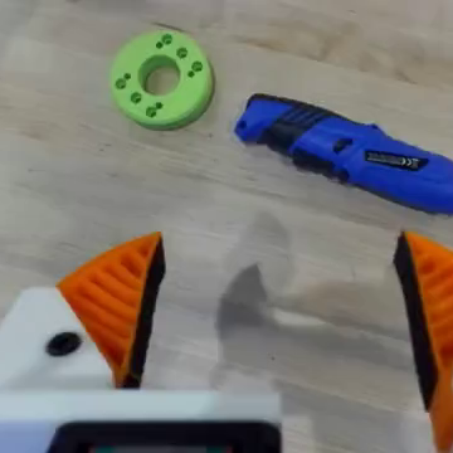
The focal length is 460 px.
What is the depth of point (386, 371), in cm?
38.6
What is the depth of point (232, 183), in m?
0.412
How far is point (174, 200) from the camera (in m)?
0.410
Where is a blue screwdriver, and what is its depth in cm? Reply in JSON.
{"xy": [360, 139], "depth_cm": 36.8}
